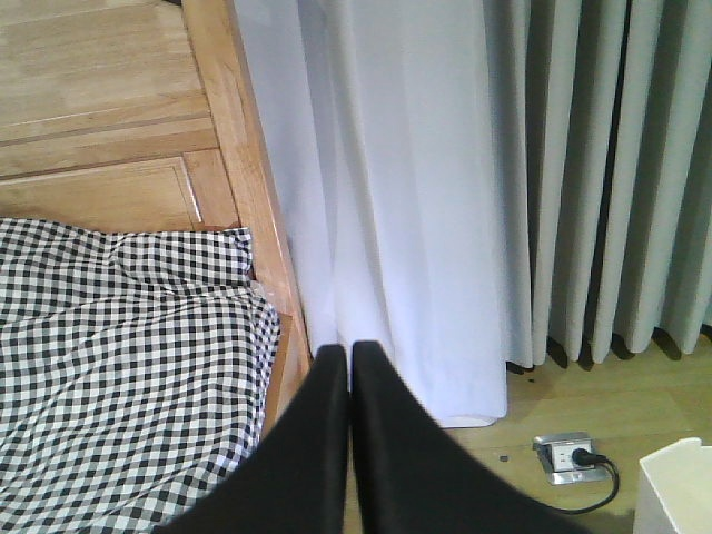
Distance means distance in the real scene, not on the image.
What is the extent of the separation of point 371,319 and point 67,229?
57.6 cm

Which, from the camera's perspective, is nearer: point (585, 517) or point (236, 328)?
point (236, 328)

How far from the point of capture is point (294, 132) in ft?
3.352

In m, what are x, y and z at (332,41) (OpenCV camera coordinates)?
(-0.021, -0.334, 0.919)

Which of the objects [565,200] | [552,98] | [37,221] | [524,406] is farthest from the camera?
[524,406]

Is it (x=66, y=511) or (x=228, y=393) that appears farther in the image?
(x=228, y=393)

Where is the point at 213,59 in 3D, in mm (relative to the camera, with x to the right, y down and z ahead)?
(-199, -277, 836)

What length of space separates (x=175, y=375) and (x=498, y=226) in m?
0.694

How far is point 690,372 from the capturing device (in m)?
1.326

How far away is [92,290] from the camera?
0.879 meters

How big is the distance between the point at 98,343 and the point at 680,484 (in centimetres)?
77.3

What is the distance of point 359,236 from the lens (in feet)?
3.471

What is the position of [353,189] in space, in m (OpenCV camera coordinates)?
(0.016, -0.099, 1.025)

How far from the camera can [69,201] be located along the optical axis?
950 millimetres

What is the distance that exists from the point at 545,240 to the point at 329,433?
1188 millimetres

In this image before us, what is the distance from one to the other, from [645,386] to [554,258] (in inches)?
14.87

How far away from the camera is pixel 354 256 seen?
1.077 meters

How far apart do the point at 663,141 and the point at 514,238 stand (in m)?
0.339

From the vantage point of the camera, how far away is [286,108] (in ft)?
3.292

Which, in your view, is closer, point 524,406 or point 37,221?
point 37,221

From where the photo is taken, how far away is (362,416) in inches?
3.59

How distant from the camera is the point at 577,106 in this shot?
1101 millimetres

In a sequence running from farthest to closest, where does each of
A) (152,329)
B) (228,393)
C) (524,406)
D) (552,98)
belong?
(524,406) → (552,98) → (152,329) → (228,393)
